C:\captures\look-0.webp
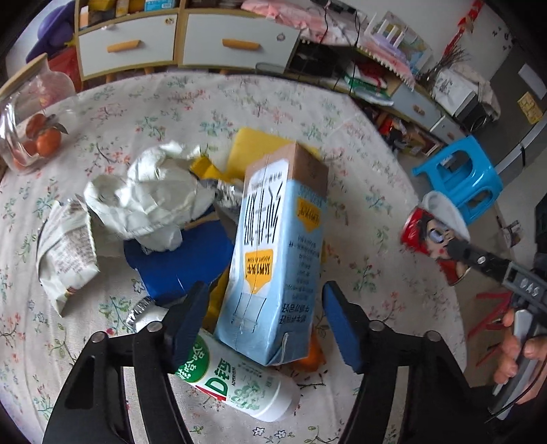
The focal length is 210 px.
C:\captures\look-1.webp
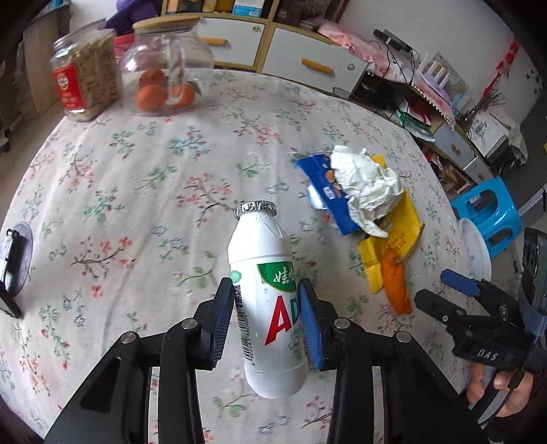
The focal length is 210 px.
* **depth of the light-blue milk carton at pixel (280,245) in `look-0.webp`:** 97 millimetres
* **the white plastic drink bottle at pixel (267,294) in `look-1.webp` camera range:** 94 millimetres
